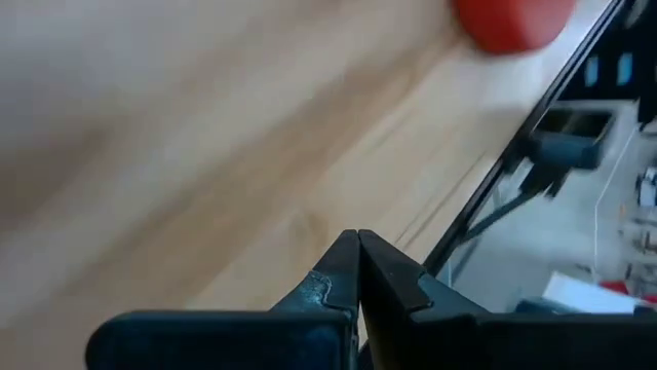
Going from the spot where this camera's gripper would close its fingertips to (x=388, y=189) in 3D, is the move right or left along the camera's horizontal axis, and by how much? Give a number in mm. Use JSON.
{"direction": "right", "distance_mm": 21}

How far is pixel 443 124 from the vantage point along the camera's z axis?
7.97 inches

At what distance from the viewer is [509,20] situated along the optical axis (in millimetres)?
198

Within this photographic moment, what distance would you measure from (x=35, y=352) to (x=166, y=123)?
0.078 meters

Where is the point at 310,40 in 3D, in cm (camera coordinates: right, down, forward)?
(-0.8, -6.1, 13.7)

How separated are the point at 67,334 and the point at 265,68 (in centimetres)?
11.0

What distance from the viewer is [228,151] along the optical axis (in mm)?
124

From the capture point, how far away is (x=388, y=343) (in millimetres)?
72

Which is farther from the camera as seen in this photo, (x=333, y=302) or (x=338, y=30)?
(x=338, y=30)

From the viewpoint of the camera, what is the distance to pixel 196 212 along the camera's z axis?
0.395 feet

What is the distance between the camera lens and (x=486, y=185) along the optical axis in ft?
0.805

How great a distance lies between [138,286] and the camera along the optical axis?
4.41 inches

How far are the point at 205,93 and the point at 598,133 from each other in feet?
0.848

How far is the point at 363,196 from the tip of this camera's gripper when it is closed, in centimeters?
6.3

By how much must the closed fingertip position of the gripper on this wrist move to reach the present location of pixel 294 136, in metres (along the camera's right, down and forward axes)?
(-0.025, -0.041, 0.030)

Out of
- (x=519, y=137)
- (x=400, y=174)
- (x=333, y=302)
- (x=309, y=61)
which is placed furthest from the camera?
(x=519, y=137)

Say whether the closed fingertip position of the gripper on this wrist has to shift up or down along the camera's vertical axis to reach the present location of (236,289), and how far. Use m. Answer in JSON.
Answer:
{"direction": "down", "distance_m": 0.023}

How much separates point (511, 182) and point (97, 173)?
258 mm

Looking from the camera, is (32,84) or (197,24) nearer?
(32,84)

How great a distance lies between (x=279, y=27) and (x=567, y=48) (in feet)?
1.007

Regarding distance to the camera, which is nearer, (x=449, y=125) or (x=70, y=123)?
(x=70, y=123)

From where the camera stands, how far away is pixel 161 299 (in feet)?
0.386

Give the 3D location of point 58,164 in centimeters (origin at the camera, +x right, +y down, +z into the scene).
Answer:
(-7.7, -0.6, 9.2)

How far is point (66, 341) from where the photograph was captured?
0.102 meters

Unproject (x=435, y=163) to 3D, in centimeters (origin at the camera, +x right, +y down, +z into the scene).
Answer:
(6.5, -1.5, 20.4)

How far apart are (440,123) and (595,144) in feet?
0.386

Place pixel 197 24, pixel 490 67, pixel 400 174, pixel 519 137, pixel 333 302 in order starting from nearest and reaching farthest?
pixel 333 302 → pixel 197 24 → pixel 400 174 → pixel 490 67 → pixel 519 137
